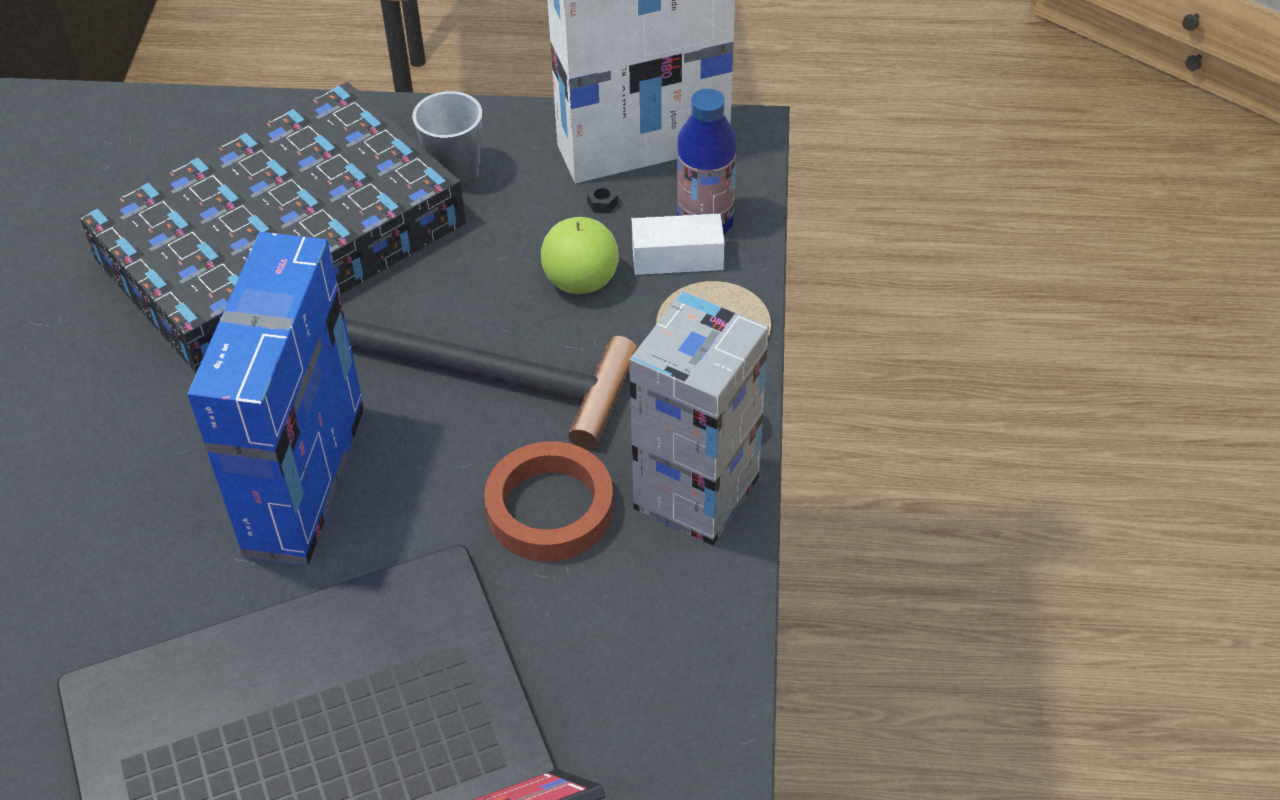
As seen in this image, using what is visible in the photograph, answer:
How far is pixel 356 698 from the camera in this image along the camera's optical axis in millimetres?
1286

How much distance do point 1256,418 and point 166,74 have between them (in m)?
1.937

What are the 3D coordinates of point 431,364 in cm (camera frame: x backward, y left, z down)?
(-150.0, 18.4, -3.1)

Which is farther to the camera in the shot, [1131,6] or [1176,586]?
[1131,6]

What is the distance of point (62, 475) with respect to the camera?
144.2 cm

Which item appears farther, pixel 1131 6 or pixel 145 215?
pixel 1131 6

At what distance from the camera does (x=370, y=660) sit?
130.8cm

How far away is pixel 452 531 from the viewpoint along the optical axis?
1.399 metres

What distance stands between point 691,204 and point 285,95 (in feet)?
1.530

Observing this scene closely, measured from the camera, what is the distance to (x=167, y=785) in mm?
1242

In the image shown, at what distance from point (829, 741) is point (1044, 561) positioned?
0.419 meters

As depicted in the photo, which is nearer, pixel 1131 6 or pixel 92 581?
pixel 92 581

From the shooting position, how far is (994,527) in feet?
7.842

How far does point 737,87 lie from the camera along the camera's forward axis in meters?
3.001

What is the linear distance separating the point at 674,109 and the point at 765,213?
0.435 feet

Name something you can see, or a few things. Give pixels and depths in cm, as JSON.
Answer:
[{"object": "hammer", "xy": [514, 371], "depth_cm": 147.8}, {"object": "box", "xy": [275, 188], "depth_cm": 158.2}]

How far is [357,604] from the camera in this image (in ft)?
4.399

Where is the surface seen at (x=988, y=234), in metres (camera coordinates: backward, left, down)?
(-2.760, -0.566, -0.269)
